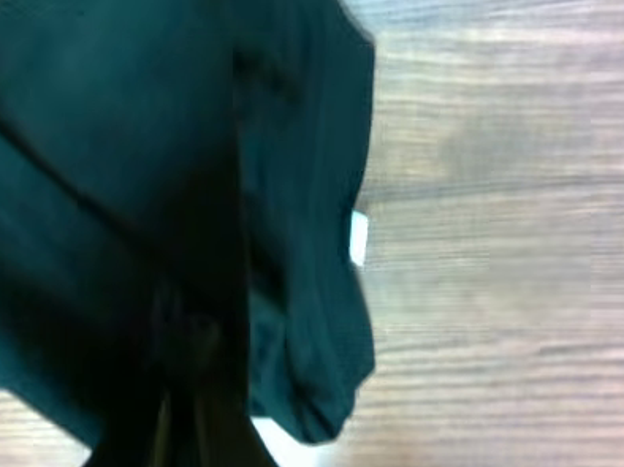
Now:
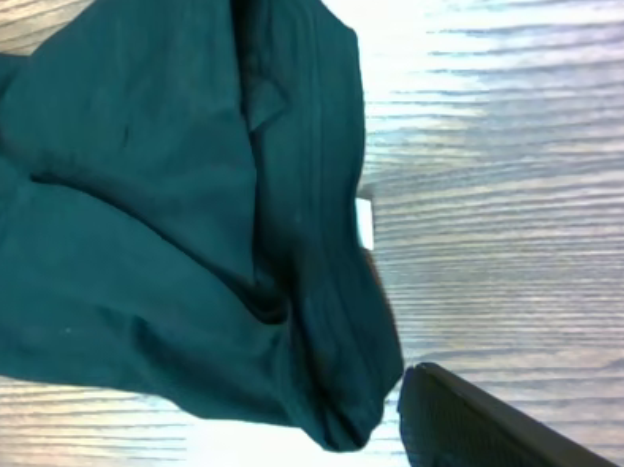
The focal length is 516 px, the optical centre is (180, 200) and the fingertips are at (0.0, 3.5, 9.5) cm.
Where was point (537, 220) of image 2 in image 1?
[496, 230]
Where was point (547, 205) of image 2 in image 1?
[506, 216]
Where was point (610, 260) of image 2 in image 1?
[553, 265]
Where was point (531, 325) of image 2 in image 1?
[477, 321]
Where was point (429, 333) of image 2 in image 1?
[388, 330]
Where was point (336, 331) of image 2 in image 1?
[315, 335]
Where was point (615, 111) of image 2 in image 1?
[580, 132]
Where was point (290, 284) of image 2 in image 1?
[278, 290]
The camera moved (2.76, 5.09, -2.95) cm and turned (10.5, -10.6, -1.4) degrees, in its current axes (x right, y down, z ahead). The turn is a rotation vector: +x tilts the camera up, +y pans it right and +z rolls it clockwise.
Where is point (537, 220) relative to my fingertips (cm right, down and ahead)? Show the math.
Match in image 1: (496, 230)
Lens distortion: small
Without the rotation = (496, 230) rotated by (-10.5, 10.6, 1.4) degrees = (658, 350)
Shift in y = 350 - 220 = 130 px
Pixels from centre = 350 - 200 = 150 px
Depth = (focal length · move down - pixels from centre · move ahead) / shift = (516 · 5.09 - 150 · (-2.95)) / 130 = (2626.44 - (-442.5)) / 130 = 3068.94 / 130 = 23.6 cm
Right of the camera ≈ 16.5 cm
Down from the camera ≈ 0.9 cm
From the fingertips = (right, down, depth) - fingertips = (16.5, 0.9, 23.6) - (0.0, 3.5, 9.5) = (16.5, -2.6, 14.1) cm
Between the fingers? no
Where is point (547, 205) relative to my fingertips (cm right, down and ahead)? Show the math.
Match in image 1: (506, 216)
Lens distortion: small
Without the rotation = (506, 216) rotated by (-10.5, 10.6, 1.4) degrees = (669, 334)
Shift in y = 334 - 205 = 129 px
Pixels from centre = 334 - 200 = 134 px
Depth = (focal length · move down - pixels from centre · move ahead) / shift = (516 · 5.09 - 134 · (-2.95)) / 129 = (2626.44 - (-395.3)) / 129 = 3021.74 / 129 = 23.4 cm
Right of the camera ≈ 16.8 cm
Down from the camera ≈ 0.2 cm
From the fingertips = (right, down, depth) - fingertips = (16.8, 0.2, 23.4) - (0.0, 3.5, 9.5) = (16.8, -3.3, 13.9) cm
Between the fingers? no
